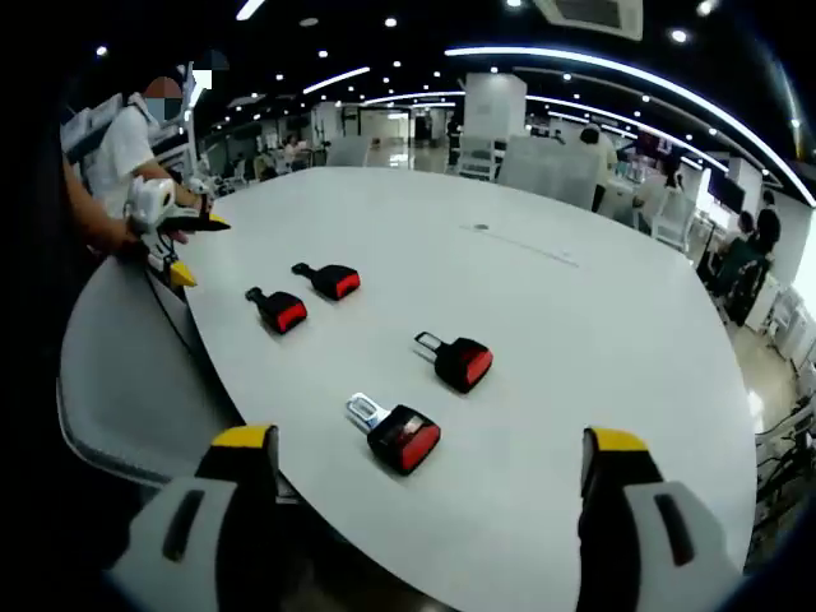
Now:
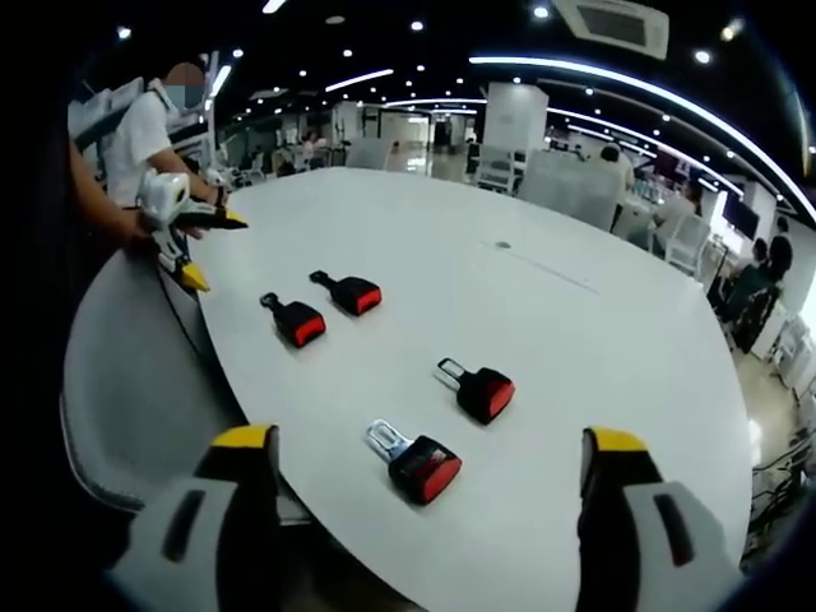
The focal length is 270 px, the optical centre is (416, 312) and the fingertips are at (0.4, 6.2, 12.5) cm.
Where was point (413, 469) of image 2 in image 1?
[392, 438]
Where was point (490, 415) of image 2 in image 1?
[468, 382]
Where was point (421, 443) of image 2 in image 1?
[398, 412]
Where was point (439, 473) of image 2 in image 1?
[418, 441]
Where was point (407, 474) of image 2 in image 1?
[386, 444]
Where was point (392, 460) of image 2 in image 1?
[370, 431]
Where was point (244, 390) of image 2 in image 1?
[231, 378]
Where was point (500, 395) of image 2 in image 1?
[477, 363]
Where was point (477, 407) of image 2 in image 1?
[455, 376]
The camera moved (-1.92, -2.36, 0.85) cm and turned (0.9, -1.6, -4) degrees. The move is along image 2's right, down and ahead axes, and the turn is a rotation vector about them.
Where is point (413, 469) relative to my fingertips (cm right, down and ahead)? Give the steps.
Same point in image 1: (392, 438)
Lens distortion: too large to triangulate
Depth: about 18.6 cm
Right of the camera: about -0.2 cm
Down from the camera: about 12.4 cm
From the fingertips = (right, down, depth) - fingertips = (-0.2, 12.4, 18.6) - (0.4, 6.2, 12.5) = (-0.6, 6.2, 6.1) cm
If I closed now, would that point be between the fingertips? no
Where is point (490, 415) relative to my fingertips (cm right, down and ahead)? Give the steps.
Same point in image 1: (468, 382)
Lens distortion: too large to triangulate
Depth: about 24.1 cm
Right of the camera: about 7.1 cm
Down from the camera: about 9.9 cm
From the fingertips = (right, down, depth) - fingertips = (7.1, 9.9, 24.1) - (0.4, 6.2, 12.5) = (6.7, 3.7, 11.6) cm
If I closed now, would that point be between the fingertips? no
